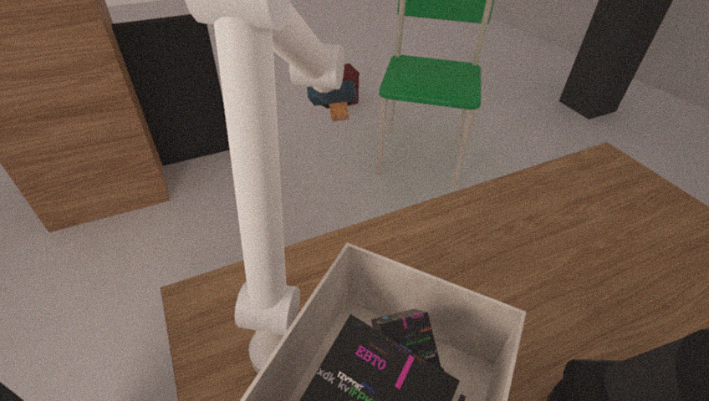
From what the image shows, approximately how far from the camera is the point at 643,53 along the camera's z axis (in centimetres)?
235.7

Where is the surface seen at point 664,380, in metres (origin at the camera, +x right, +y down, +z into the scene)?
(0.343, 0.199, 0.460)

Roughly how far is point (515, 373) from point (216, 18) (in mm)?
710

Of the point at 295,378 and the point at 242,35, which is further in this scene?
the point at 295,378

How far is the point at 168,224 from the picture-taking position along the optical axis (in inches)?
71.72

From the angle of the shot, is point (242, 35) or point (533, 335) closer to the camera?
point (242, 35)

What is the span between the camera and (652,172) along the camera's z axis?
1156 millimetres

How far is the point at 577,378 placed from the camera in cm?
60.5

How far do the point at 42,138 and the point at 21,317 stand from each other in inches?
25.37

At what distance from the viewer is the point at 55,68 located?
1403 mm

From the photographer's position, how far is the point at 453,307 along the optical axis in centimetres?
68.4

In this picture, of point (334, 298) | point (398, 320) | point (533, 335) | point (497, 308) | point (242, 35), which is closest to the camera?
point (242, 35)

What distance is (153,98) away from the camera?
1.885 m

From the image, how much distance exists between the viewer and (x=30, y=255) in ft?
5.507

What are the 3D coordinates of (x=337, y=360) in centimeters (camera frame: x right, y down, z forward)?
(-2.2, 20.4, 53.1)

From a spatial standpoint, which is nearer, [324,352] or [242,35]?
[242,35]

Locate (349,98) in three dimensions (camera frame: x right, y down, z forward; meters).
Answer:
(-0.012, -0.219, 0.897)

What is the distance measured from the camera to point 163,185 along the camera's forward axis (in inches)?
73.25

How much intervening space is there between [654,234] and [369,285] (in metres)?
0.720

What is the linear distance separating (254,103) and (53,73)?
1380mm

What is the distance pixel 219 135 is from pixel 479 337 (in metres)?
1.798

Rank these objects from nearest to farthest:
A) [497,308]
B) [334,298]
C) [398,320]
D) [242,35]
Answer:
[242,35]
[398,320]
[497,308]
[334,298]

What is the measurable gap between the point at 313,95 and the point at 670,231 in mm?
894
